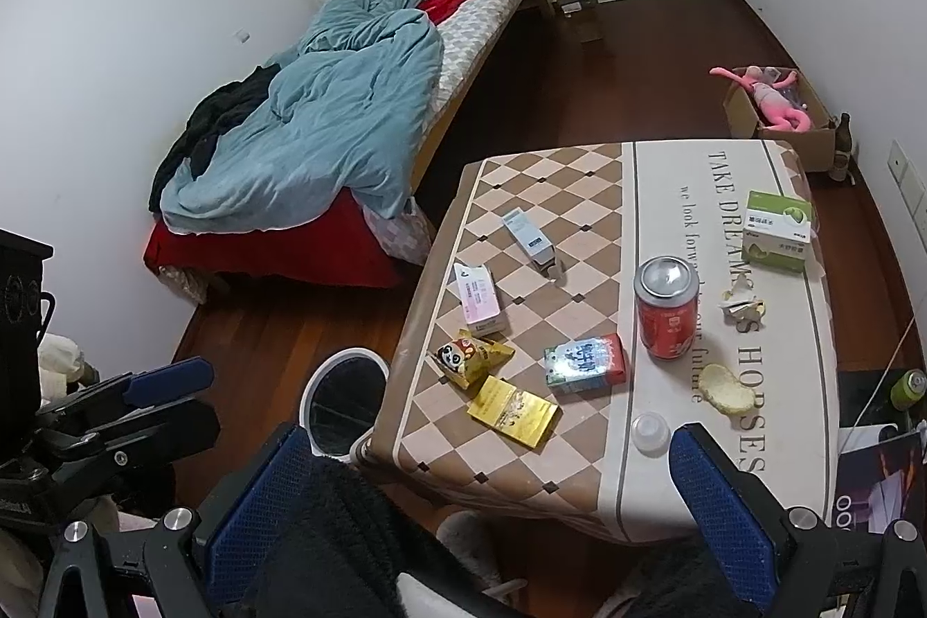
### Which way across the photo must the pink box at [478, 296] be dragged so that it reaches the peel? Choose right or left.
A: left
B: right
B

### Against the crumpled wrapper, is the milk carton at [586, 364] positioned right or left in this shot?
A: right
B: left
B

### to bring the white bin at [345, 402] to the green box at [779, 222], closer to camera or farther from camera?
A: farther
B: closer
B

